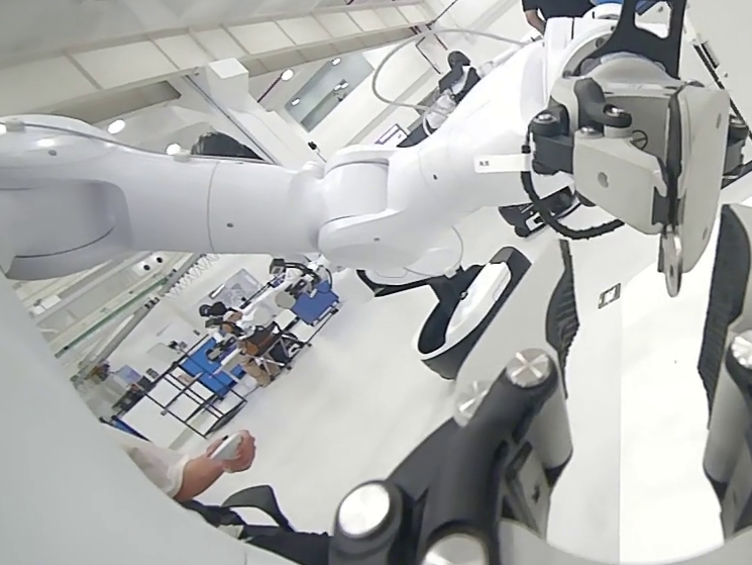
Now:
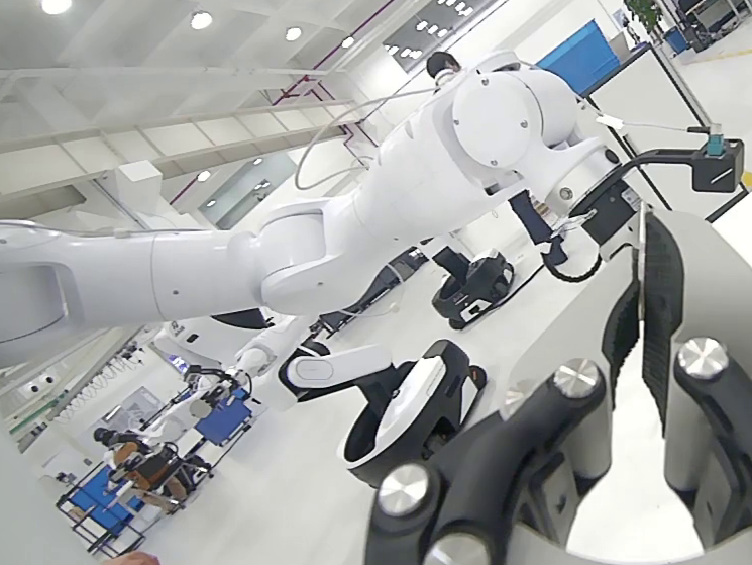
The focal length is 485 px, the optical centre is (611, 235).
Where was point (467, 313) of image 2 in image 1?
[532, 222]
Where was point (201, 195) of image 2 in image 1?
[286, 94]
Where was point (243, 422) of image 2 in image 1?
[331, 307]
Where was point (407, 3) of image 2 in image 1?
out of view
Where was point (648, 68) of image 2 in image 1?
out of view
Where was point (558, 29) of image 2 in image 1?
out of view
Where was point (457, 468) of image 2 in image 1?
on the gripper
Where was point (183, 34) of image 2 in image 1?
out of view
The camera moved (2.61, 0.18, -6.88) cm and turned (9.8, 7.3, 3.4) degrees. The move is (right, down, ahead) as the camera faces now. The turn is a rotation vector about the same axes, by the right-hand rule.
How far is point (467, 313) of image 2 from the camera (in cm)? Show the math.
In image 1: (532, 222)
Lens distortion: small
Without the rotation = (532, 222) rotated by (-9.8, -7.3, -3.4) degrees = (467, 313)
Disparity in x = 467 - 467 = 0 px, too small to triangulate
Depth ≈ 360.3 cm
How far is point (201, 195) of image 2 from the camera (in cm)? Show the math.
In image 1: (286, 94)
Lens distortion: too large to triangulate
Depth ≈ 587.7 cm
